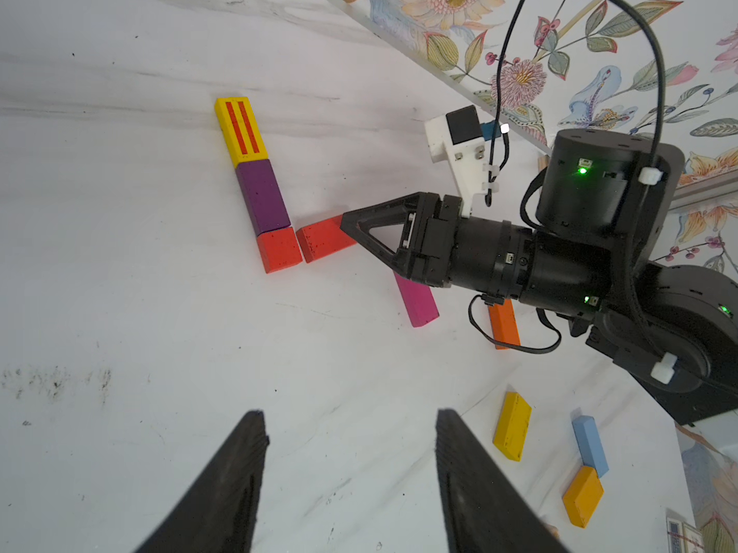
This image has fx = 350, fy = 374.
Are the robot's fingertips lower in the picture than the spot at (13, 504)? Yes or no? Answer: no
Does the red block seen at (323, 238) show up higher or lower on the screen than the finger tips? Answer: higher
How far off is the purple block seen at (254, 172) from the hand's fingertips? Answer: 0.242 m
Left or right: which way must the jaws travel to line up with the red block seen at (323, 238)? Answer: left
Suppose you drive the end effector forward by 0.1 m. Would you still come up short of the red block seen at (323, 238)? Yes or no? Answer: yes
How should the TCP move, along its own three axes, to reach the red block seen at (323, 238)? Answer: left 0.026 m, then down 0.058 m, then forward 0.218 m
